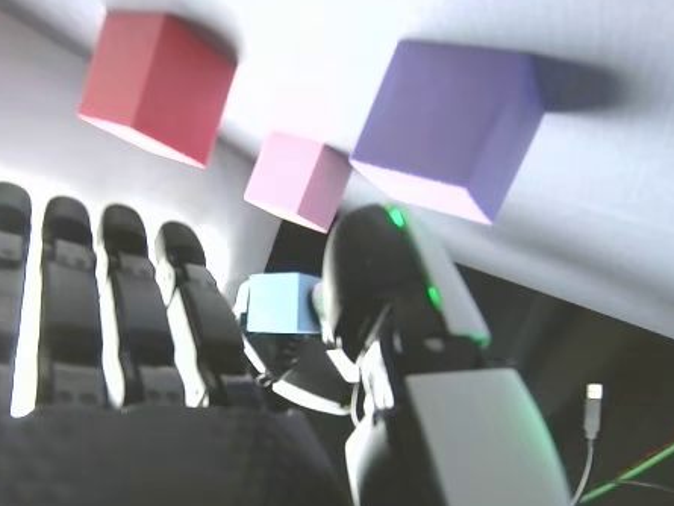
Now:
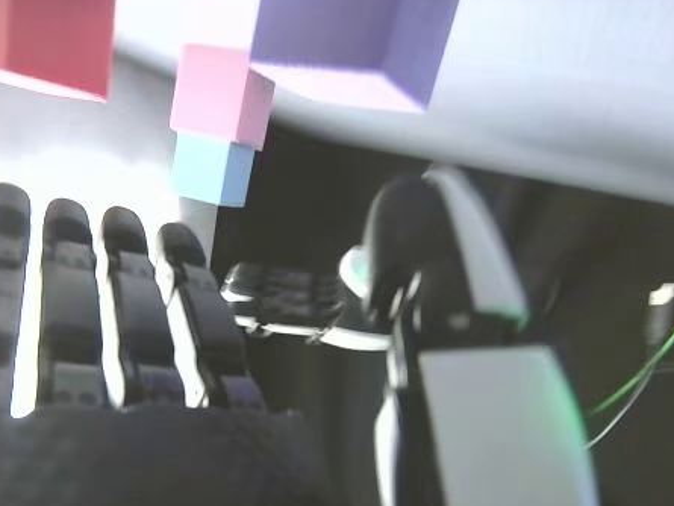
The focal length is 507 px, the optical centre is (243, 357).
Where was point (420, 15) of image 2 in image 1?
[504, 145]
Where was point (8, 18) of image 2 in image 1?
[143, 87]
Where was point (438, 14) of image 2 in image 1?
[518, 146]
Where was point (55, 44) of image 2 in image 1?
[175, 114]
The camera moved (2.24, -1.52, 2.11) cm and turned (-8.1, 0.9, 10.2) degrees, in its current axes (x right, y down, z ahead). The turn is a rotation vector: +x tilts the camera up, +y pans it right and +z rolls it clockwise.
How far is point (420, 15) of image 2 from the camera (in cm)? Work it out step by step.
In image 1: (504, 145)
Lens distortion: too large to triangulate
Depth by eye: about 15.1 cm
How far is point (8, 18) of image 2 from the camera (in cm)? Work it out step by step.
In image 1: (143, 87)
Lens distortion: too large to triangulate
Depth by eye: about 23.5 cm
